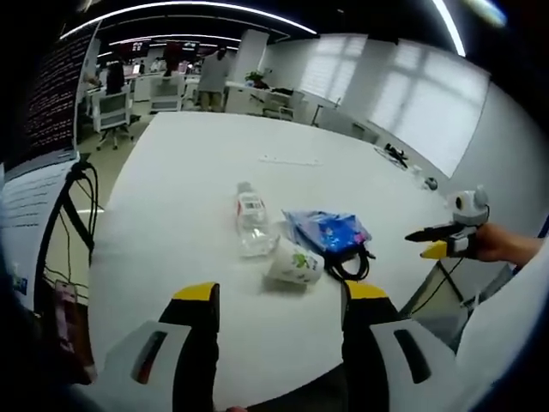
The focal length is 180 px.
narrower than 10 centimetres, the paper cup located at 292,264? True or false?
Answer:
True
What's the depth of the paper cup located at 292,264 in this frame? Measure in cm.
Answer:
Approximately 26.2 centimetres
